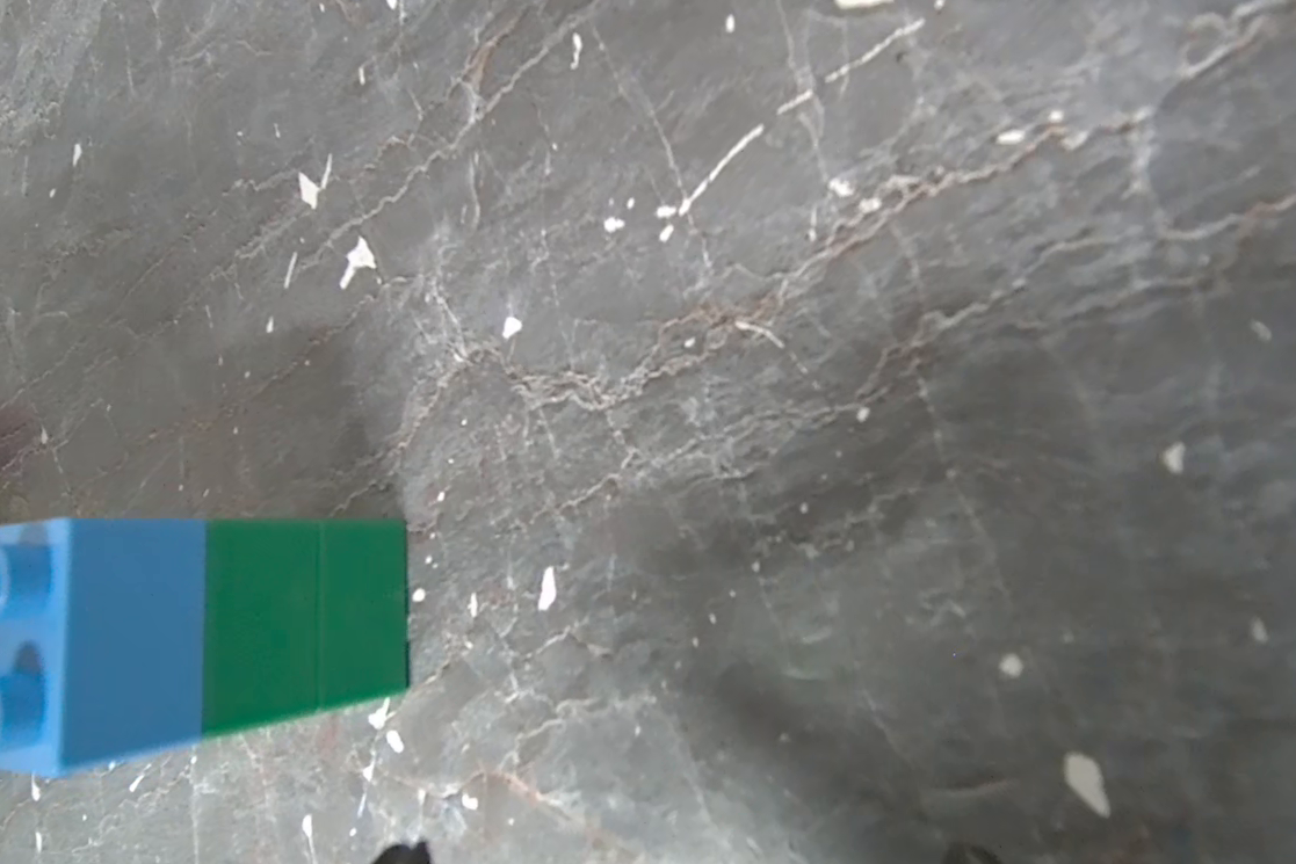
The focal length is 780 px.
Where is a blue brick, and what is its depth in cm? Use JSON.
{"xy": [51, 679], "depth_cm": 10.9}
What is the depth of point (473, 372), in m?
0.148
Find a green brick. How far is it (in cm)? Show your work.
Position in the image: (360, 547)
Endpoints: (319, 614), (406, 614)
Apparent size = 406 - 319 = 87 px
True size ≈ 1.5 cm
Depth = focal length * true size / apparent size = 780 * 1.5 / 87 = 13.4 cm
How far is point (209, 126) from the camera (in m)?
0.196
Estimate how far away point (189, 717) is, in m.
0.121
